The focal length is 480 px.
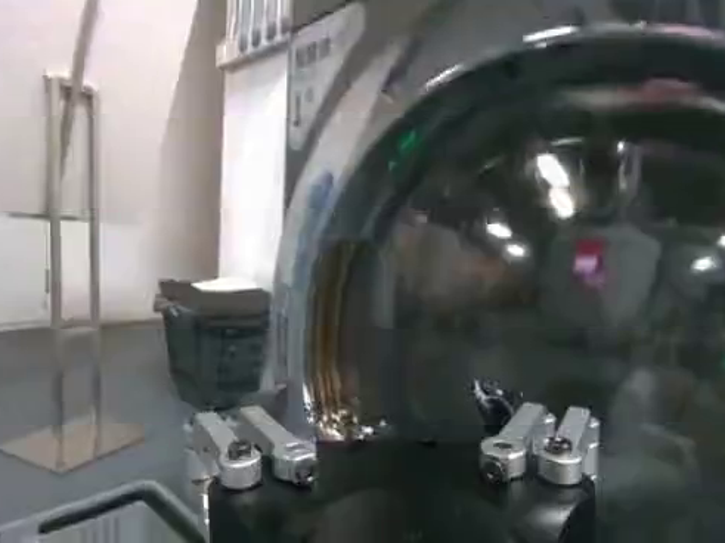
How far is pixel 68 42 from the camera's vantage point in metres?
1.234

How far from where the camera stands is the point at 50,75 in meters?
1.217

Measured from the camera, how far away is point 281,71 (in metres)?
1.794

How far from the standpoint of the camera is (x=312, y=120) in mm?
456
